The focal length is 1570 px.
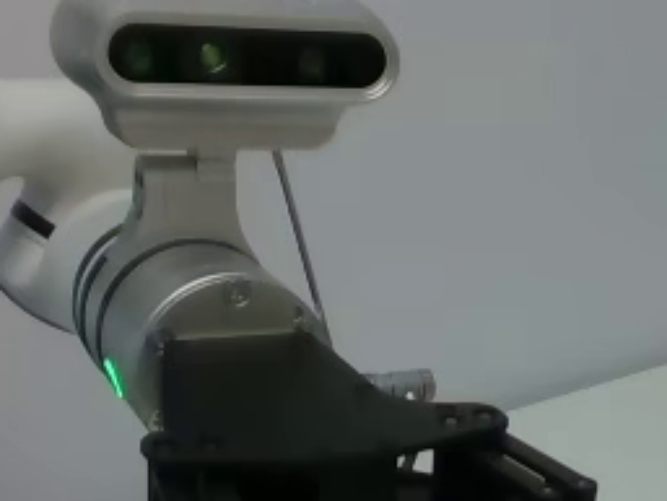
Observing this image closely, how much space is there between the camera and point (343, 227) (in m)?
0.898

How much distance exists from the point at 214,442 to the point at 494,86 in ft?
1.768

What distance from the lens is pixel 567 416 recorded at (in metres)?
0.875

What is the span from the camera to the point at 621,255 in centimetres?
92.4

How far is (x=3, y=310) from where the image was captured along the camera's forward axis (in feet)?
2.864

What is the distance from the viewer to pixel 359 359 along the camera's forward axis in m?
0.912

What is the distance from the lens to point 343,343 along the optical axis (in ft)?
2.982

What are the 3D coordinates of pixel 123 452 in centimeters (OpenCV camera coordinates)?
(-11.6, 11.3, 89.3)

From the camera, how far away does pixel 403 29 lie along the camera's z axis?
2.911ft

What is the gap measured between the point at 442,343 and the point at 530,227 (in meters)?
0.086

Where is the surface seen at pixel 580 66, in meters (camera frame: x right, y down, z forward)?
(0.141, -0.107, 0.905)

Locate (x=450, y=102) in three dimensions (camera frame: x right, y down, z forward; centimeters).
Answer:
(6.6, -8.4, 89.6)

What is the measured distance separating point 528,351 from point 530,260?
0.055 meters

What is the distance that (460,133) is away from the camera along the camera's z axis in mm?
900

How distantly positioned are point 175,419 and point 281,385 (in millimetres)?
33

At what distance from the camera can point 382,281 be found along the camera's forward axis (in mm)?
906
